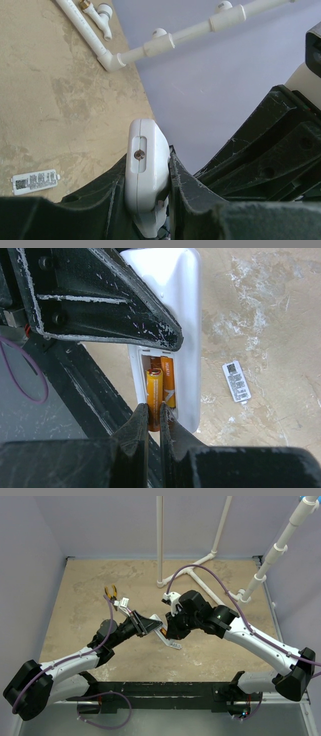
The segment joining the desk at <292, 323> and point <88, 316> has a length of 11 inches.
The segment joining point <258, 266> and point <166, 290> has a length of 9 inches.
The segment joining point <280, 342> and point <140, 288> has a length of 10 inches.
